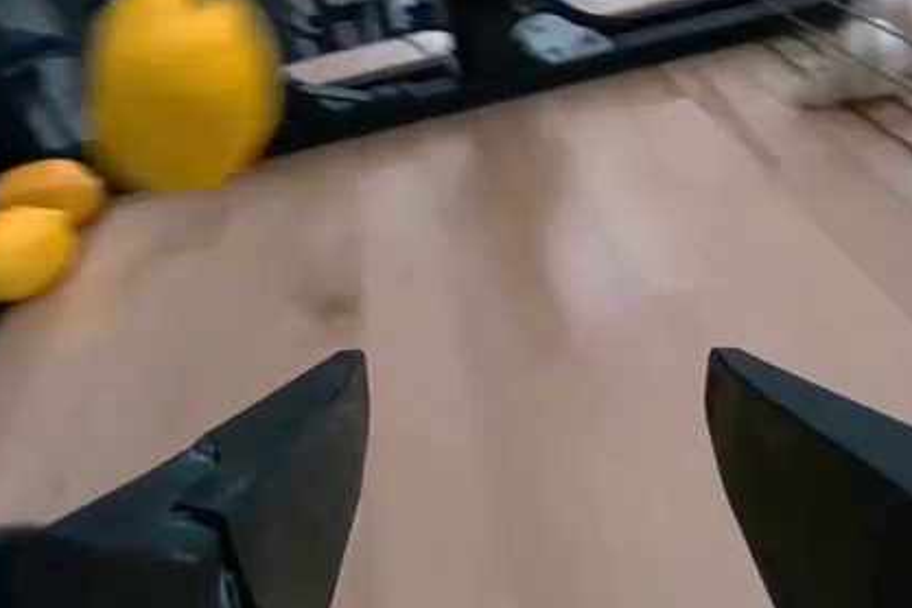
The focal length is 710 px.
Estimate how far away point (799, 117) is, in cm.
44.0
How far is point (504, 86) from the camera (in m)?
0.531
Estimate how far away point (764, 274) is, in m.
0.336
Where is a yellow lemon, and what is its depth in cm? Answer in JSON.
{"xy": [16, 256], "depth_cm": 42.6}
